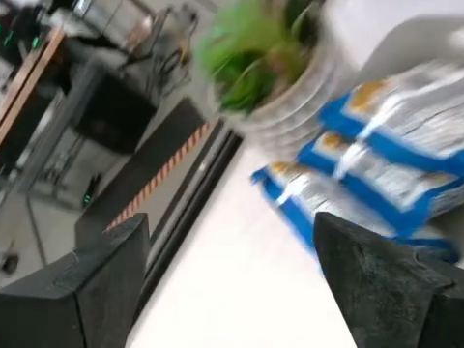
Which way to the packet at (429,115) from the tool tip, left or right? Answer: right
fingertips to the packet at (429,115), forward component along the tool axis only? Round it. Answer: 11 cm
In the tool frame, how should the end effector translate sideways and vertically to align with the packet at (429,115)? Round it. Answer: right by 14 cm, up by 2 cm
